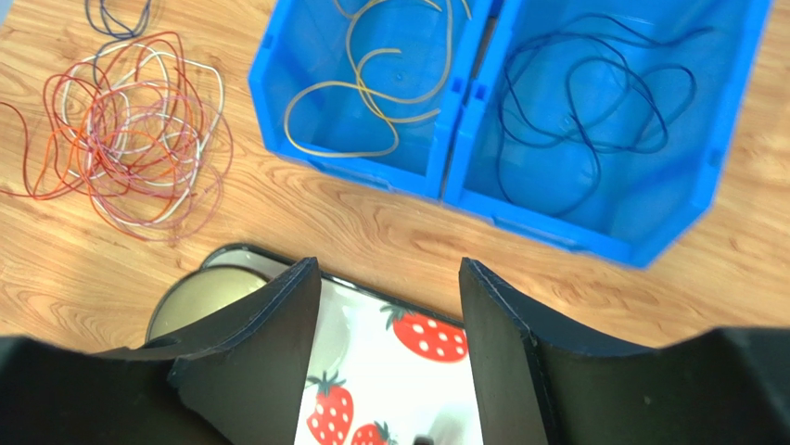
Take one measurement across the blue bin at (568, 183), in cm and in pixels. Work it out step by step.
True size ≈ 15.1 cm
Opposite edges: (480, 70), (729, 143)
Apparent size = √((729 - 480)² + (143 - 70)²) = 259 px
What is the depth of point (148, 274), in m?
0.40
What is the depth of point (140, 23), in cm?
44.2
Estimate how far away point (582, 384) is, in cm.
5.2
